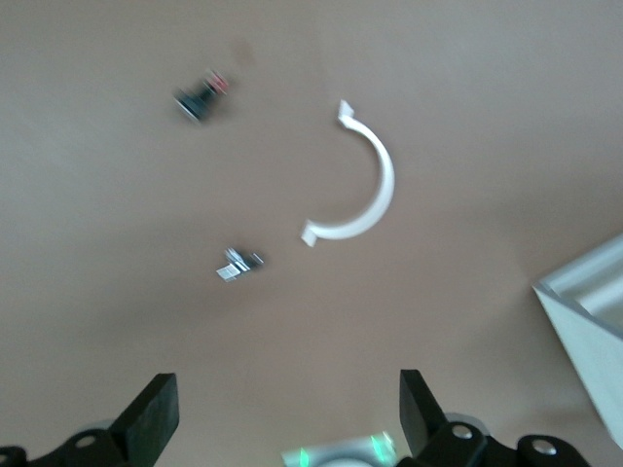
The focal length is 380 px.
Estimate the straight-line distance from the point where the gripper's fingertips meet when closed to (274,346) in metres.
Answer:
0.449

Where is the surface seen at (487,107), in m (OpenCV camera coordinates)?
(0.238, -0.180, 0.516)

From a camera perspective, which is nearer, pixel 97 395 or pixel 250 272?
pixel 250 272

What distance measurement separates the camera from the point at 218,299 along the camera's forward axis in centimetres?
57.0

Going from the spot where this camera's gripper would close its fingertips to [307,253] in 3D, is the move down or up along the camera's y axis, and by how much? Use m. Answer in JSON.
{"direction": "up", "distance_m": 0.039}

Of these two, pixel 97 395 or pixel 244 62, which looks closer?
pixel 244 62

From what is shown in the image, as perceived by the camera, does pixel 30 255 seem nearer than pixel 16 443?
Yes

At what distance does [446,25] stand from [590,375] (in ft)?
1.825

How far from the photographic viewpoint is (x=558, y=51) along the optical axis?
50.2 centimetres

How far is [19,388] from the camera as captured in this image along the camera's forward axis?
1.937 feet

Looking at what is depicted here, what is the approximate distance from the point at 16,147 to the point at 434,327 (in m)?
0.654

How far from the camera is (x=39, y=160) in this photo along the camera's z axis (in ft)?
1.654

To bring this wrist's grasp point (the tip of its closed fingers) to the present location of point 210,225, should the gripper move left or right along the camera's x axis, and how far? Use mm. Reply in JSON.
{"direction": "left", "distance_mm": 138}

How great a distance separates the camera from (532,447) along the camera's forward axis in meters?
0.095

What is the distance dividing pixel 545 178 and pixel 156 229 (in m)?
0.568

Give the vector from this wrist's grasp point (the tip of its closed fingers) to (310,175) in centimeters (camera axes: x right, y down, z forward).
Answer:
(0.4, -14.9, 36.4)

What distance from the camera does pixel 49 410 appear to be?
1.980 ft

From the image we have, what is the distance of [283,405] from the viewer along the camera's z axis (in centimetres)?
62.5

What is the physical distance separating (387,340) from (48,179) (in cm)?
54.7

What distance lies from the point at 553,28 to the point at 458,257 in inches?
13.00

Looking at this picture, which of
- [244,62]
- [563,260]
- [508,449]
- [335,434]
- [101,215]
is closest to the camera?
[508,449]

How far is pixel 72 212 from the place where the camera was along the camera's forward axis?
0.525 metres

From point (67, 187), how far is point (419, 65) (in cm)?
50.5

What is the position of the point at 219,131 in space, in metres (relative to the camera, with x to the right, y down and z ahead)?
(-0.128, -0.143, 0.507)

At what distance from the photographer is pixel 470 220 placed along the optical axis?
0.557 metres

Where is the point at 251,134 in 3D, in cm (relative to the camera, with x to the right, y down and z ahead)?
(-8.5, -13.9, 50.9)

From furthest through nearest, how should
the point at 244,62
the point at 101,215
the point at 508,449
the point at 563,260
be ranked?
the point at 563,260
the point at 101,215
the point at 244,62
the point at 508,449
